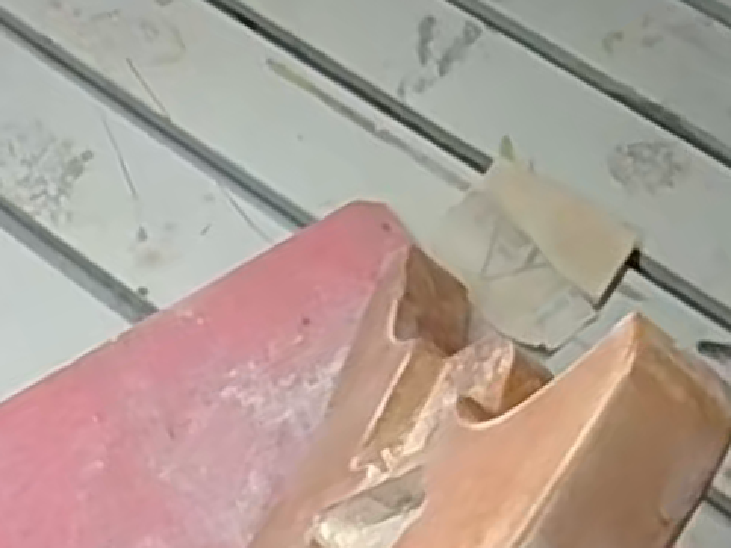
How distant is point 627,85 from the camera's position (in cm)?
75.0

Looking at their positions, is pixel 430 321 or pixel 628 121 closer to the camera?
pixel 430 321

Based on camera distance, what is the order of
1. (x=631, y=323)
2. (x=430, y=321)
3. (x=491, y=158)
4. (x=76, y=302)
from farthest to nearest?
(x=491, y=158) > (x=76, y=302) > (x=430, y=321) > (x=631, y=323)

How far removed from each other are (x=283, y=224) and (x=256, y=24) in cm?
15.4

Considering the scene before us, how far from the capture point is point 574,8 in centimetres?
77.1

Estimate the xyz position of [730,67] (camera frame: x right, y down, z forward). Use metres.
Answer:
(0.236, -0.134, 0.759)

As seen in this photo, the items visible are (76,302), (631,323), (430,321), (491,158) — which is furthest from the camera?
(491,158)

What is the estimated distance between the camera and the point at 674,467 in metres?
0.342

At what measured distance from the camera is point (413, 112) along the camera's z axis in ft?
2.358

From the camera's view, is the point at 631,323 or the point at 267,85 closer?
the point at 631,323

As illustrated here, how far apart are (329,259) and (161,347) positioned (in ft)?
0.354

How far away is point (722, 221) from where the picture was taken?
701 mm

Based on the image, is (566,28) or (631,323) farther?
(566,28)

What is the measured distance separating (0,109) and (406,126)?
250mm

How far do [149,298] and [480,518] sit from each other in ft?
1.102

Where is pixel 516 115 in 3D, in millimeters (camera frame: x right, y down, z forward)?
(94, -99, 719)

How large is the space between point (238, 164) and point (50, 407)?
19.0cm

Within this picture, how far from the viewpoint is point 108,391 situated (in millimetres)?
601

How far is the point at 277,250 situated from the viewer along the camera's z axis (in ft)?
2.126

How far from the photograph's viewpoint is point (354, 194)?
2.261ft

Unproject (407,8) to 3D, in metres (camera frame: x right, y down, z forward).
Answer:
(0.028, -0.176, 0.760)

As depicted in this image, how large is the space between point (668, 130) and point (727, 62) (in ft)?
0.226

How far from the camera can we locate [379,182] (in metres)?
0.694
